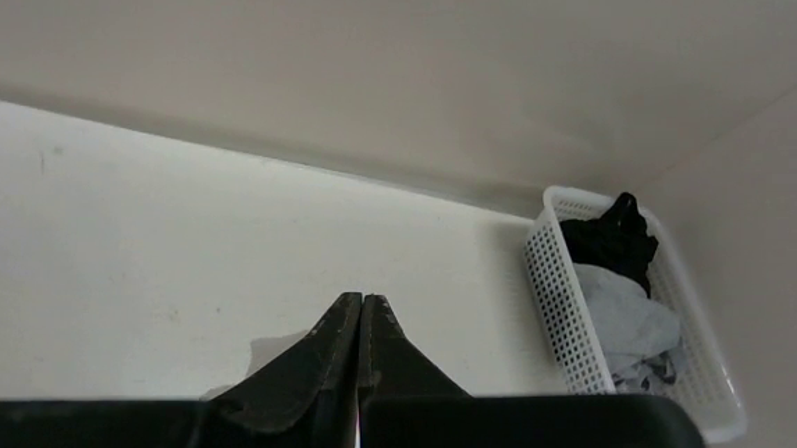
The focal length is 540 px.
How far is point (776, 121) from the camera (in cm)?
71.9
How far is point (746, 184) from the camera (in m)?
0.75
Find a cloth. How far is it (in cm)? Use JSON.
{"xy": [640, 333], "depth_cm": 70.4}
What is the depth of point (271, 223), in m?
0.61
